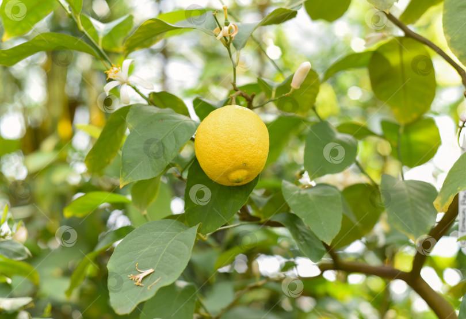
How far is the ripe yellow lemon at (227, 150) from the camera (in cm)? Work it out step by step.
Edges: (232, 104), (231, 186)
Physical span ≈ 9.8 cm
Apparent span = sqrt((232 - 231)^2 + (186 - 104)^2) = 82 px
Focal length ≈ 380 px
Distance from the camera = focal length * physical span / apparent span = 380 * 9.8 / 82 = 45.4 cm
